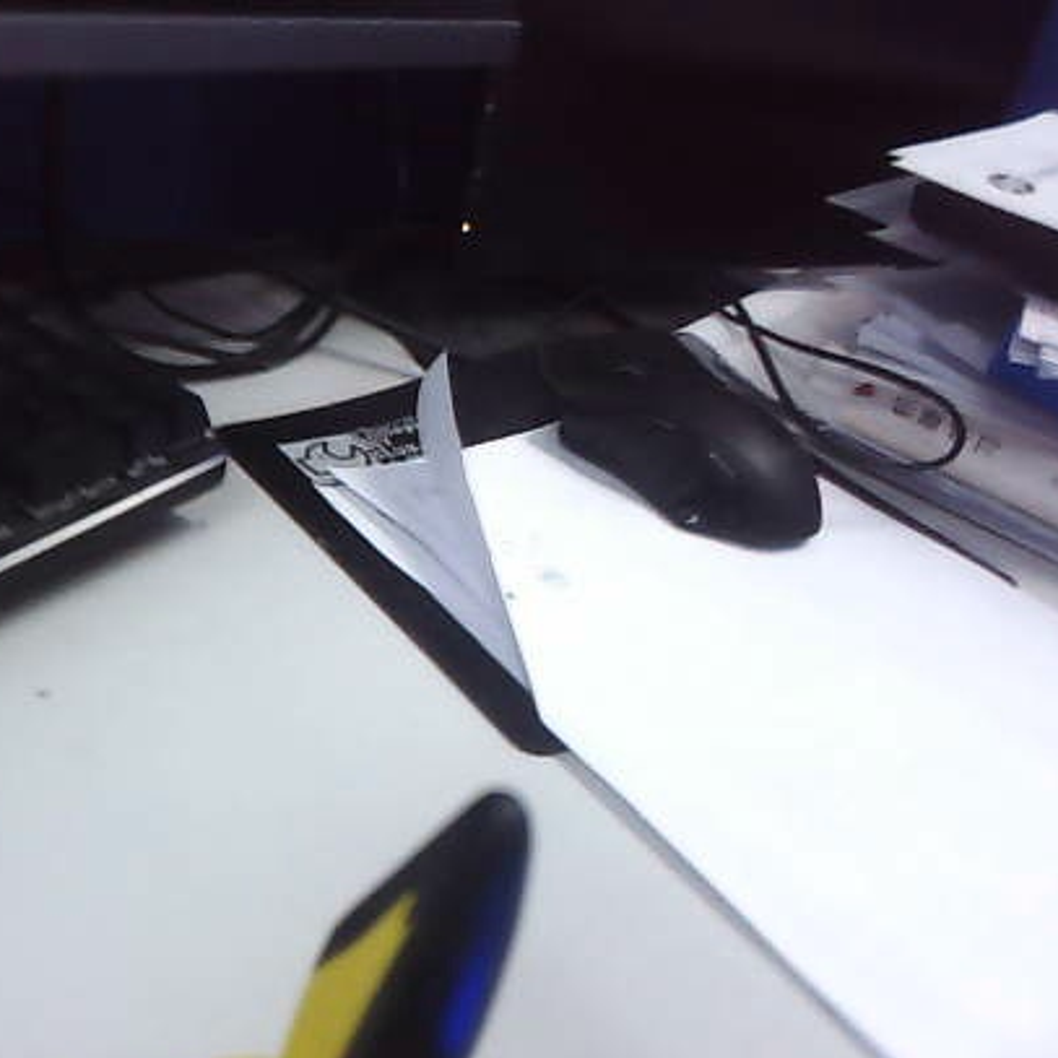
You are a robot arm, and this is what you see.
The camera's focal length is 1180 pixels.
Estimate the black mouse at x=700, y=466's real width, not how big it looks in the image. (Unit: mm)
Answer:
approximately 57 mm
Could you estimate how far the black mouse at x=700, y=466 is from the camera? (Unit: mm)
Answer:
approximately 444 mm
